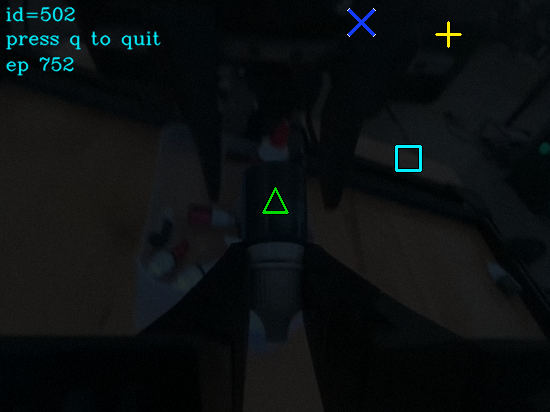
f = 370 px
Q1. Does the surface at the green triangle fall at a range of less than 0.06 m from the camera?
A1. no

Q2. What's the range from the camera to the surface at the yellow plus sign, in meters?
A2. 0.172 m

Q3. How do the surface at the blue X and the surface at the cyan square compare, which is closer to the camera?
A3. the surface at the blue X

